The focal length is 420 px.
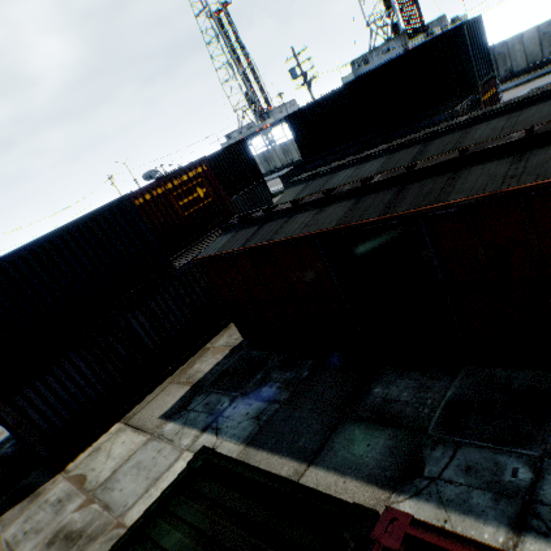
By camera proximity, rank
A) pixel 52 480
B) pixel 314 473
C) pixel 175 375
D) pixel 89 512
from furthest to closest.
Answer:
pixel 175 375 > pixel 52 480 > pixel 89 512 > pixel 314 473

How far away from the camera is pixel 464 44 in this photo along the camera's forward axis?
1937 centimetres

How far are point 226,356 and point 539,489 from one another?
1071 centimetres

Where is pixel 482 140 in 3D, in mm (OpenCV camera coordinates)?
(4777, -3077, 9373)

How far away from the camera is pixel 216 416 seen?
1135cm

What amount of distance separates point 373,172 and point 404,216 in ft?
15.5

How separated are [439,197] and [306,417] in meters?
5.58

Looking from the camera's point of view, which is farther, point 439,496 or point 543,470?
point 439,496

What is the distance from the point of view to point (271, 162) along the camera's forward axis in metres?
62.6

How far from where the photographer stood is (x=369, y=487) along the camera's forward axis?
6801mm

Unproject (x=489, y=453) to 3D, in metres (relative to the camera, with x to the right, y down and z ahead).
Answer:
(3.48, 2.90, 6.20)

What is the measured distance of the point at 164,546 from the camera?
4.00m

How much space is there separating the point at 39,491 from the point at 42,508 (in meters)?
1.06

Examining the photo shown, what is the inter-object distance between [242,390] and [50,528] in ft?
18.7

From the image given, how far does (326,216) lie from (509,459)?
6.07 m

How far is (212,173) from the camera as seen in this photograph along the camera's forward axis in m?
20.4

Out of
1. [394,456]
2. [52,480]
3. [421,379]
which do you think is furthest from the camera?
[52,480]

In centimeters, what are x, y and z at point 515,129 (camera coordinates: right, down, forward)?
(524, -315, 884)

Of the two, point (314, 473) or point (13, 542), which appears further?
point (13, 542)

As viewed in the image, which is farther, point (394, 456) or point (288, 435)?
point (288, 435)

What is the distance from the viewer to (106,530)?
368 inches

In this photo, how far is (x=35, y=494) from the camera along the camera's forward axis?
40.8 ft

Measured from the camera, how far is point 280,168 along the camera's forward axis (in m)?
62.1
